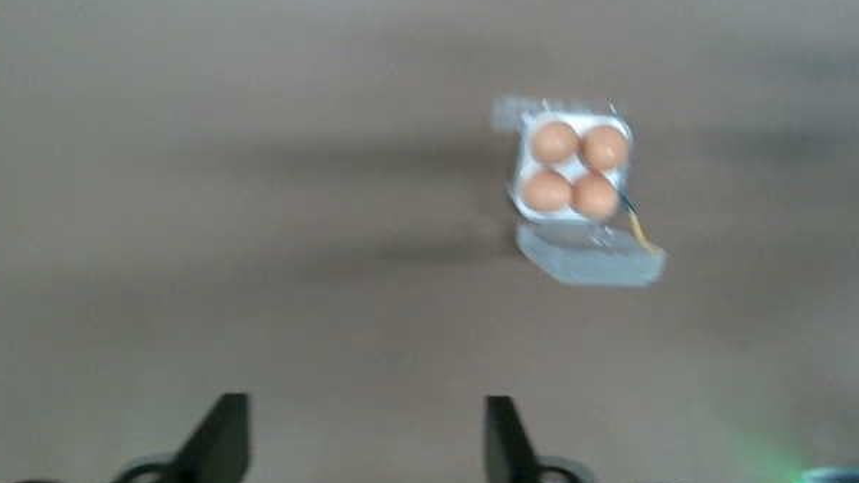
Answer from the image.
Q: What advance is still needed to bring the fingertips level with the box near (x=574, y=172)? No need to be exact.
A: 14 in
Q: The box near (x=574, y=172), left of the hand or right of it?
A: right
